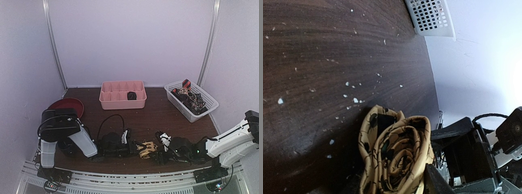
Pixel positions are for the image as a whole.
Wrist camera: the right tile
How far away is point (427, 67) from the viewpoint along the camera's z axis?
0.434 metres

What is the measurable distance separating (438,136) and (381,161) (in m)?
0.084

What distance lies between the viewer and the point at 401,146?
0.100m

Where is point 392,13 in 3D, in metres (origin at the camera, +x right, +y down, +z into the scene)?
(-0.008, -0.158, 0.210)

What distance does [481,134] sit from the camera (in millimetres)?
162

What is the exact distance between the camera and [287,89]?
5.6 centimetres

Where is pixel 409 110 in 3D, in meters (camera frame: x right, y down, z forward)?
(0.022, 0.015, 0.222)

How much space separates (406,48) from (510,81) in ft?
1.829

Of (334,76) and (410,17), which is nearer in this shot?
(334,76)

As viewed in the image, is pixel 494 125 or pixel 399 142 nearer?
pixel 399 142

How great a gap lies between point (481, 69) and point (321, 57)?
2.016 ft

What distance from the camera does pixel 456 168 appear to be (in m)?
0.164

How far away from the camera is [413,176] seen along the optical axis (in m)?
0.074

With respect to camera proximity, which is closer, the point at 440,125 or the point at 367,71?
the point at 367,71

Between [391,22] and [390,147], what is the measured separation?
196mm

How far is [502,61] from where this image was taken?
1.513 feet

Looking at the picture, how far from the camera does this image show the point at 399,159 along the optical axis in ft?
0.297
